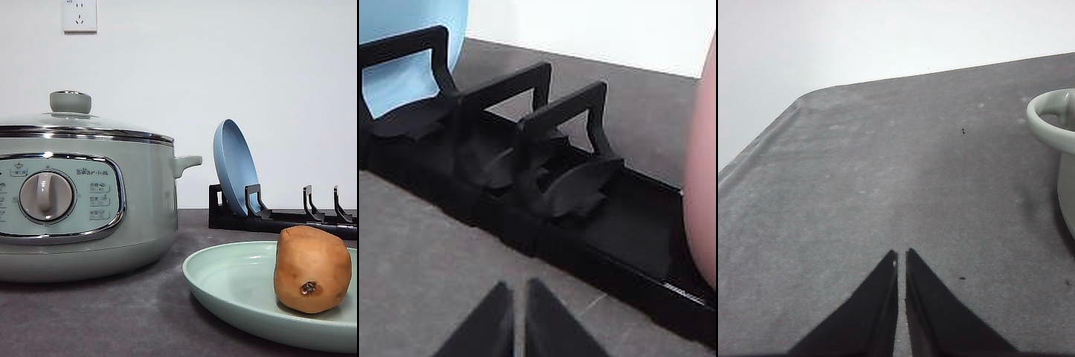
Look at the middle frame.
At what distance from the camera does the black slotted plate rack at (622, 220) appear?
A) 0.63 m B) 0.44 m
B)
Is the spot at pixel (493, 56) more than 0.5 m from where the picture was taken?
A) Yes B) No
A)
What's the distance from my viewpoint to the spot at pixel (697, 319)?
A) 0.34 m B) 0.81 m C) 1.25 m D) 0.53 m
A)
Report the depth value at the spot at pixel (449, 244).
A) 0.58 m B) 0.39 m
B)
